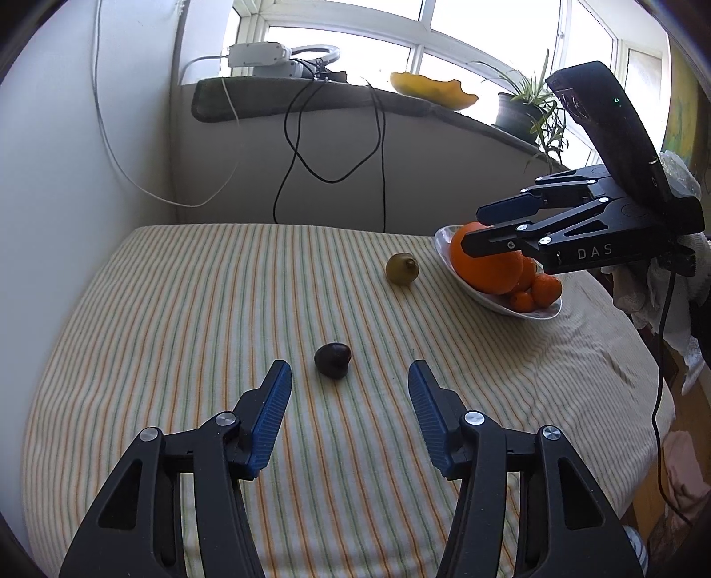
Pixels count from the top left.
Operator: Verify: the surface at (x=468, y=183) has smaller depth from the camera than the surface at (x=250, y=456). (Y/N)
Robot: N.
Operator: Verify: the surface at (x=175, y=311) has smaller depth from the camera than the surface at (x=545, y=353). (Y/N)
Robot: Y.
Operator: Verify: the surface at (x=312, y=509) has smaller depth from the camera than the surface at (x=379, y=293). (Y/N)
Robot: Y.
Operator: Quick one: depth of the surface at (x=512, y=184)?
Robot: Roughly 53.1 cm.
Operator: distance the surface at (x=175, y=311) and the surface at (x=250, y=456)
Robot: Roughly 17.9 cm.
